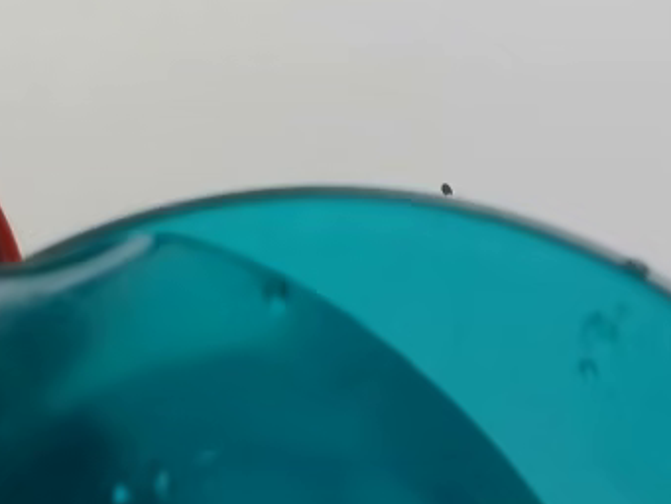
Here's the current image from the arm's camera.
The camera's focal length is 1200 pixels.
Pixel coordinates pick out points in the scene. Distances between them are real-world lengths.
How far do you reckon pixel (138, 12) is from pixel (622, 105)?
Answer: 6.9 inches
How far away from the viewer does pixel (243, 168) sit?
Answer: 12.1 inches
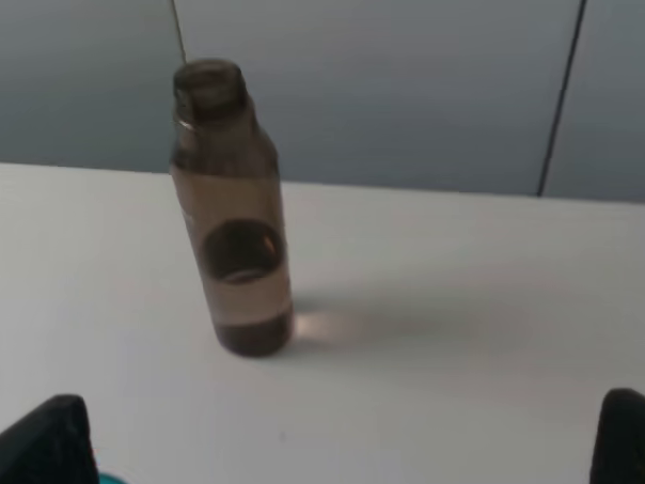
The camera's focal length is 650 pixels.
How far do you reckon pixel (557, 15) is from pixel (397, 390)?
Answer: 14.7 inches
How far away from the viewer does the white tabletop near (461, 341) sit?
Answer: 18.9 inches
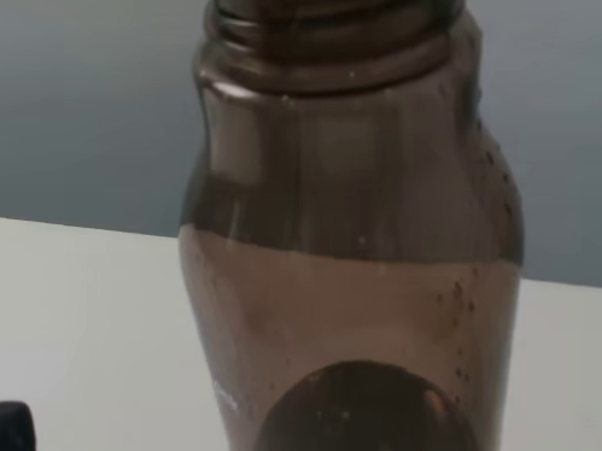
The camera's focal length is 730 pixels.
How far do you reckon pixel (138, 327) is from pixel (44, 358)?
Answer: 1.7 inches
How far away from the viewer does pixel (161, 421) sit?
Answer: 11.7 inches
